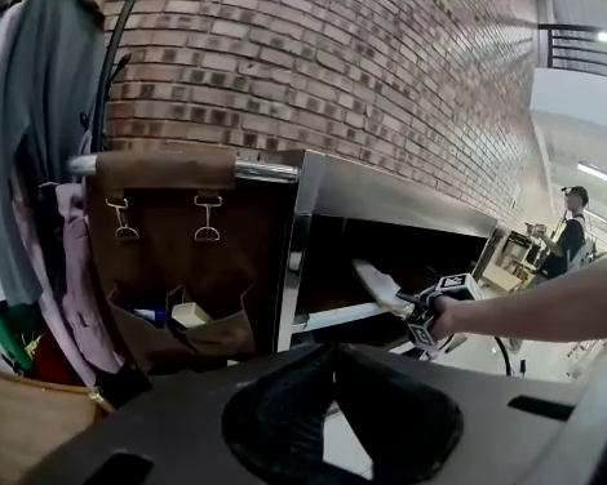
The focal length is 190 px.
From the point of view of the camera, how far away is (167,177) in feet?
0.596

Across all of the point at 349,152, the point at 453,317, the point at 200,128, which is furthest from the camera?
the point at 349,152

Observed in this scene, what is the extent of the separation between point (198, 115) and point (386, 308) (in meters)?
0.809

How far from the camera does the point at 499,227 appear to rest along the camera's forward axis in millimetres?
553

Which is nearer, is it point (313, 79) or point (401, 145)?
point (313, 79)

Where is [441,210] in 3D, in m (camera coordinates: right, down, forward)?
(0.284, -0.071, 0.344)

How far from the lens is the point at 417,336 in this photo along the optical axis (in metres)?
0.300

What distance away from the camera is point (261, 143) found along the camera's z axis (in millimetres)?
652

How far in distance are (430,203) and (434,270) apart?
0.570m

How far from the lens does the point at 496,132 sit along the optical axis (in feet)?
3.566

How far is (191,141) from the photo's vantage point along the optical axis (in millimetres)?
570

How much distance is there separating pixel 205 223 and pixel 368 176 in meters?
0.221

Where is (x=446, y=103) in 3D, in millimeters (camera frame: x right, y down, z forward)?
(792, -834, 819)

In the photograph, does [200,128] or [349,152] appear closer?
[200,128]

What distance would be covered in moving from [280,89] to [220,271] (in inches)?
25.68

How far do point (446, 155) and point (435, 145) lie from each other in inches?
5.78

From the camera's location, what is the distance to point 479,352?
1182 millimetres

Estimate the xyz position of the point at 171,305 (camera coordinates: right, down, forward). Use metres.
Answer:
(-0.183, 0.082, 0.237)

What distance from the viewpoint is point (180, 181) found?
0.188 meters

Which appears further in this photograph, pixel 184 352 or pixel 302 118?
pixel 302 118

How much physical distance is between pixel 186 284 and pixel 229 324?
84 mm

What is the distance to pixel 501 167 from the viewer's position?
1.333 m

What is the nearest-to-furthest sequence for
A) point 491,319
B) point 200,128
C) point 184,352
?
point 491,319 → point 184,352 → point 200,128
